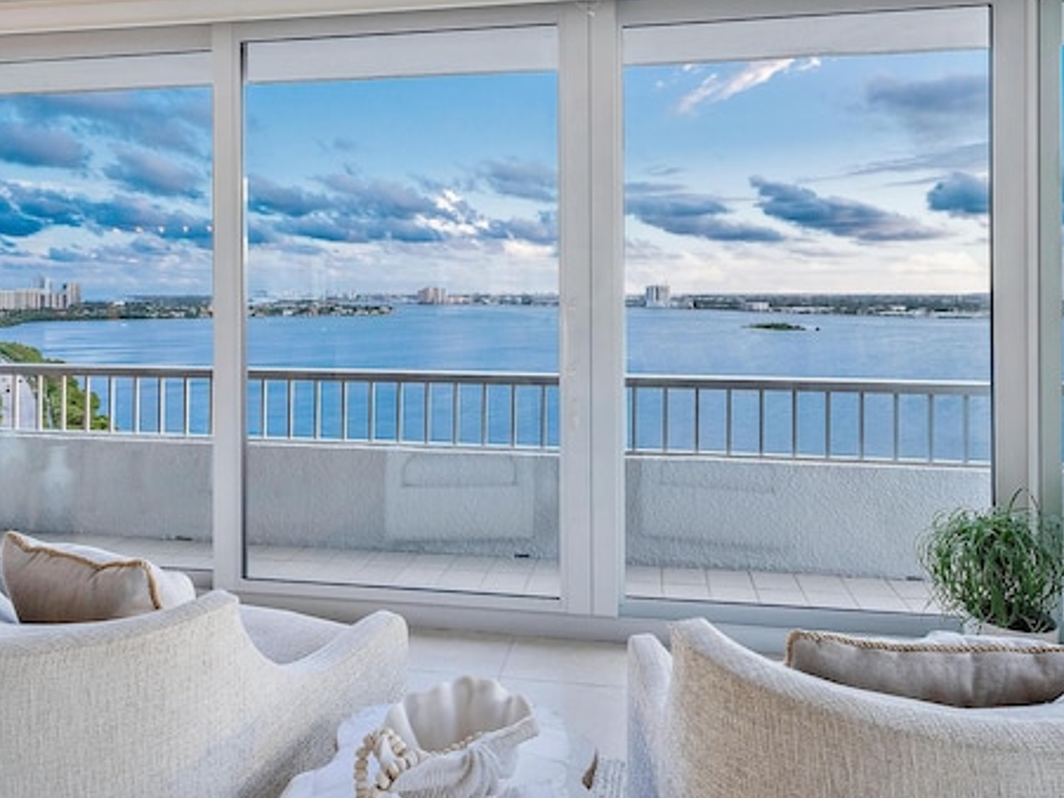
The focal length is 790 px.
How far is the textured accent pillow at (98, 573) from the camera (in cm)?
159.5
